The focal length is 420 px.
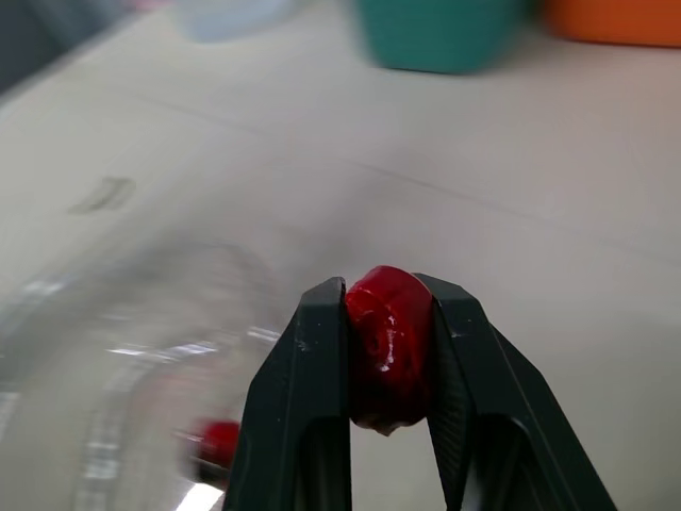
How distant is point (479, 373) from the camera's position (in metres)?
0.061

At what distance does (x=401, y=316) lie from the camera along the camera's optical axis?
7.2 cm

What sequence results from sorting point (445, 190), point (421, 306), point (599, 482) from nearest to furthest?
point (599, 482)
point (421, 306)
point (445, 190)

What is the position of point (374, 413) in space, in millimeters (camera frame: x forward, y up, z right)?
(71, -27, 5)

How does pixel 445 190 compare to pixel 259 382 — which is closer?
pixel 259 382

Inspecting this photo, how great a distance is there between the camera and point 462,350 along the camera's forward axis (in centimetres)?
6.4

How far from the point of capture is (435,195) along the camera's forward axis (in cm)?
30.1

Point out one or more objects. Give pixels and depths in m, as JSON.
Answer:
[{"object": "single red cherry", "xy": [388, 332], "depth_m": 0.072}]

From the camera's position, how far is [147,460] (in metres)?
0.236

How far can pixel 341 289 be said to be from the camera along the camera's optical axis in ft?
0.260

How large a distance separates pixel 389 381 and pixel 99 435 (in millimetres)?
255

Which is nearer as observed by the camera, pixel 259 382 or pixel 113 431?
pixel 259 382

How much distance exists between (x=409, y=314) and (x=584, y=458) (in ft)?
0.106

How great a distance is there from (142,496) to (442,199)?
10.16 inches

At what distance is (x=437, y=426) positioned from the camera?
0.071 m

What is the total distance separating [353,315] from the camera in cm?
7.6

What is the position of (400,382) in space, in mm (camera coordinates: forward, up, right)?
(69, -21, 10)

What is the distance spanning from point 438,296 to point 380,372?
0.018m
